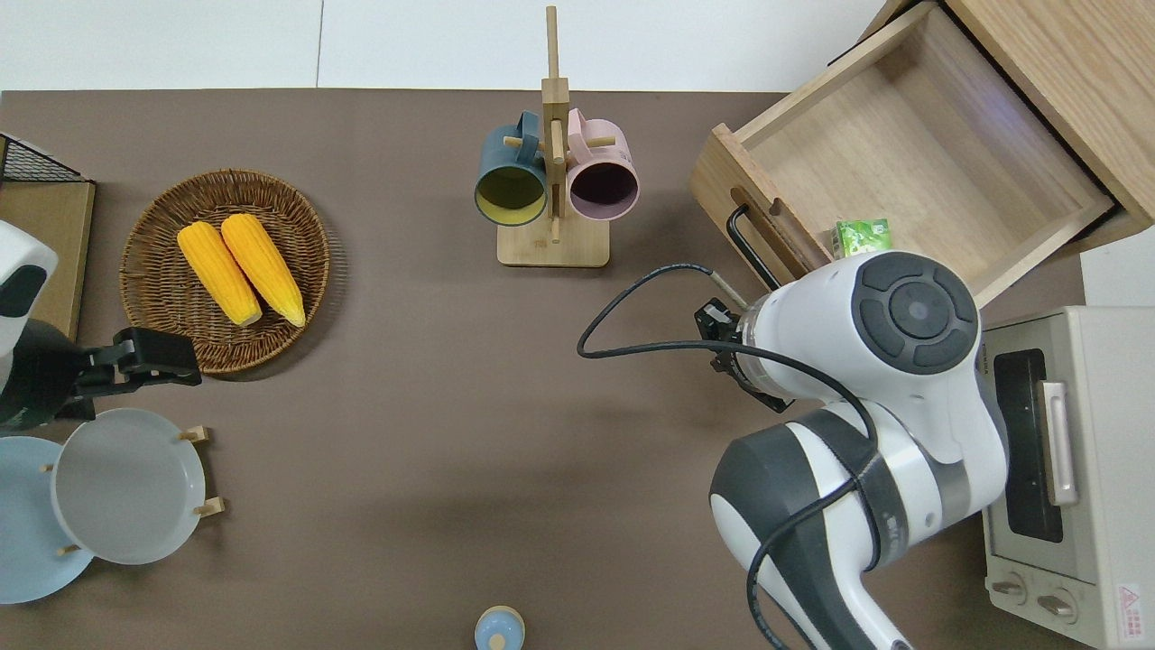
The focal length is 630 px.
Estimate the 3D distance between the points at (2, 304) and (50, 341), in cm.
6.3
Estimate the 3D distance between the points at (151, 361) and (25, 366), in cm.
7.0
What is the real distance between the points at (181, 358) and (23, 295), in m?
0.130
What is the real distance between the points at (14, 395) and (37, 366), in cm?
2.0
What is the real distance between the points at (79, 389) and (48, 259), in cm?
11.8
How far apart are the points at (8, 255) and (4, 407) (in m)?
0.092
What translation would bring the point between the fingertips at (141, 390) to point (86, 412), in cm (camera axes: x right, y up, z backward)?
-3.9, -1.7, 0.9
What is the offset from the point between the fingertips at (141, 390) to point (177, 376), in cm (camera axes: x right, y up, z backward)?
5.6, 1.5, 4.0
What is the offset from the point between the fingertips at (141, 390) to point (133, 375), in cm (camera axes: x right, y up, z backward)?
3.9, 1.8, 6.4
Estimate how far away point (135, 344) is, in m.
0.426
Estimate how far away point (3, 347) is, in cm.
34.4
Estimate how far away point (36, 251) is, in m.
0.347
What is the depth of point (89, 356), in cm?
42.1
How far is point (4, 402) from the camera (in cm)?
36.2
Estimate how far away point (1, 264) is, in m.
0.338
